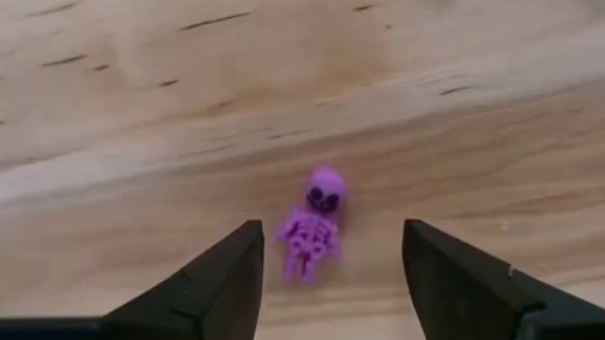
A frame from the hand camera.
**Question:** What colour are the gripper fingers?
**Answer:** Black

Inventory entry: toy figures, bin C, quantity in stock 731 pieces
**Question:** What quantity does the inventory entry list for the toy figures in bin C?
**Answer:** 731 pieces

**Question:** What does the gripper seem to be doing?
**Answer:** Picking up a small toy figure

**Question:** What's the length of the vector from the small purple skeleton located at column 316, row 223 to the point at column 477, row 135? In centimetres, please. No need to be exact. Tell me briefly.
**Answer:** Somewhere around 5 centimetres.

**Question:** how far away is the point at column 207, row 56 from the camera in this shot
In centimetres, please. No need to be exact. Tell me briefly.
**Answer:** Close to 11 centimetres.

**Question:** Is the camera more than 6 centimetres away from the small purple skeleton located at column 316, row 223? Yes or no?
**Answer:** Yes

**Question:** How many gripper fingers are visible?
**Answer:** Two

